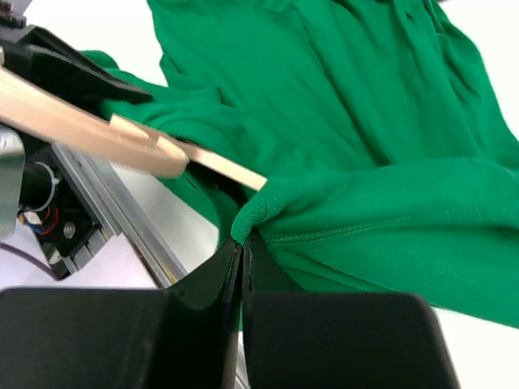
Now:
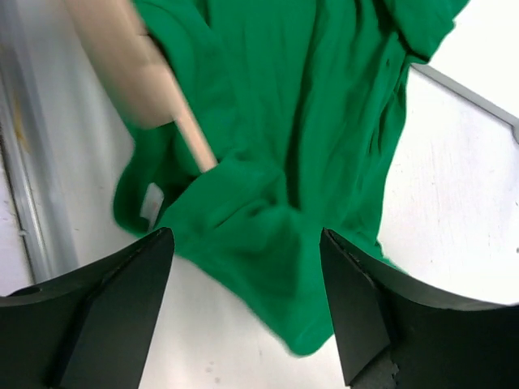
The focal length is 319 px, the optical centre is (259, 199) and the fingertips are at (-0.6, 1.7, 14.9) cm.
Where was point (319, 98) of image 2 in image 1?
[368, 96]
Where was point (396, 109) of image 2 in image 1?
[457, 44]
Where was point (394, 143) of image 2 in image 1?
[484, 73]
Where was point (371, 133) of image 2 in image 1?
[446, 84]
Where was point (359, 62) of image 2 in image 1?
[384, 40]
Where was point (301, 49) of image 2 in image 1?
[322, 75]
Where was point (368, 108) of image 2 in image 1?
[424, 66]
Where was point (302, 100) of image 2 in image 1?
[353, 111]
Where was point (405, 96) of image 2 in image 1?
[455, 28]
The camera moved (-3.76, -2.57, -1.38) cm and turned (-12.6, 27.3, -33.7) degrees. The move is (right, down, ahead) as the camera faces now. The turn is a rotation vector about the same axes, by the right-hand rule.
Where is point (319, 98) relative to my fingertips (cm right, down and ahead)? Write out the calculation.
Same point in image 1: (368, 96)
Lens distortion: small
With the camera's turn undone = (368, 96) rotated by (12.6, -27.3, 33.7) degrees = (280, 64)
Parallax in x = 280 - 319 = -39 px
Pixels from centre = 280 - 259 = 21 px
Depth = (focal length * move right - pixels from centre * move ahead) / parallax = (319 * (-3.76) - 21 * (-1.38)) / (-39) = (-1199.44 - (-28.98)) / (-39) = -1170.46 / (-39) = 30.0 cm
Right of the camera = (x - centre x) * depth / focal length = (319 - 259) * 30.0 / 319 = 5.6 cm
Down from the camera = (y - centre y) * depth / focal length = (98 - 199) * 30.0 / 319 = -9.5 cm
Offset = (right, down, depth) - fingertips = (5.6, -9.5, 30.0) - (-0.6, 1.7, 14.9) = (6.2, -11.2, 15.1) cm
Between the fingers? no
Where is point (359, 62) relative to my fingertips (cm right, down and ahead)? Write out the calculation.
Same point in image 1: (384, 40)
Lens distortion: small
With the camera's turn undone = (384, 40) rotated by (12.6, -27.3, 33.7) degrees = (323, 29)
Parallax in x = 323 - 359 = -36 px
Pixels from centre = 323 - 259 = 64 px
Depth = (focal length * move right - pixels from centre * move ahead) / parallax = (319 * (-3.76) - 64 * (-1.38)) / (-36) = (-1199.44 - (-88.32)) / (-36) = -1111.12 / (-36) = 30.9 cm
Right of the camera ≈ 9.8 cm
Down from the camera ≈ -13.3 cm
Offset = (right, down, depth) - fingertips = (9.8, -13.3, 30.9) - (-0.6, 1.7, 14.9) = (10.4, -15.0, 16.0) cm
Between the fingers? no
